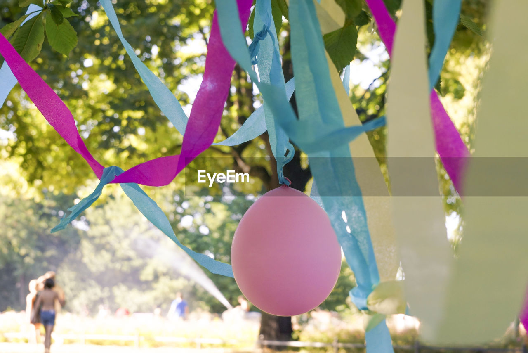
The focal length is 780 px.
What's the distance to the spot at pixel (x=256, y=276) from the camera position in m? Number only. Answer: 1.61
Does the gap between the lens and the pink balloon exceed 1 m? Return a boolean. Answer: True
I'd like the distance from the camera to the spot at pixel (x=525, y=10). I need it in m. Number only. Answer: 1.23
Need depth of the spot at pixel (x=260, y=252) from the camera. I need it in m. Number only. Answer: 1.61
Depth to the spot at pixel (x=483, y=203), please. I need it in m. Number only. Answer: 1.21
